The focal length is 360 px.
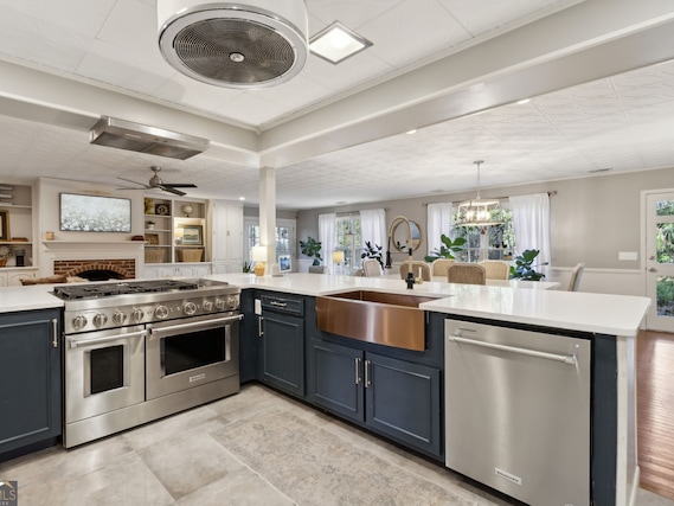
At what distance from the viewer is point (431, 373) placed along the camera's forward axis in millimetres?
1911

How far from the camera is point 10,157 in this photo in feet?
13.7

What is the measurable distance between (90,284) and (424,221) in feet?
21.3

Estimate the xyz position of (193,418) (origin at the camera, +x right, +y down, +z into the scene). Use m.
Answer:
(-0.99, 1.14, 2.46)

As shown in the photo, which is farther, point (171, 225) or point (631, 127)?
point (171, 225)

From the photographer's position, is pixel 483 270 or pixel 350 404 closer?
pixel 350 404

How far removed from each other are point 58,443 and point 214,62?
2.34m

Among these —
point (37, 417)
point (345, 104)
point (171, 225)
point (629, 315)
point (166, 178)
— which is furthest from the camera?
point (171, 225)

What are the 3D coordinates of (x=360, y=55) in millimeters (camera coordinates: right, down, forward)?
(150, -1281, 2364)

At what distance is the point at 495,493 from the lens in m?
1.76

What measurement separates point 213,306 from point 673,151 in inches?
216

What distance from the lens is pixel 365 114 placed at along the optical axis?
2.85 meters

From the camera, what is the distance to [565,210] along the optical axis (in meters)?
6.18

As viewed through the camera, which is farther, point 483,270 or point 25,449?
point 483,270

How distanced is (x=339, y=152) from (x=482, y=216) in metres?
2.01

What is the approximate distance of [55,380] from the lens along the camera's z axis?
2.02 metres

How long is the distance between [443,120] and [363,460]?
8.01 feet

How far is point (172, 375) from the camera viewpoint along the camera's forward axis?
2482 millimetres

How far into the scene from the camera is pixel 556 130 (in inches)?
145

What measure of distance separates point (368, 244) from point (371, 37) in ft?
21.4

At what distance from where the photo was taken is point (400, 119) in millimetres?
2837

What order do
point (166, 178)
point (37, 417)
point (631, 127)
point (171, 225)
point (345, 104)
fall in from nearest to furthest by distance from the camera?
point (37, 417) < point (345, 104) < point (631, 127) < point (166, 178) < point (171, 225)

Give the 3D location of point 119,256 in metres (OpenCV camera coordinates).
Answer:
(-3.94, 0.06, 6.39)
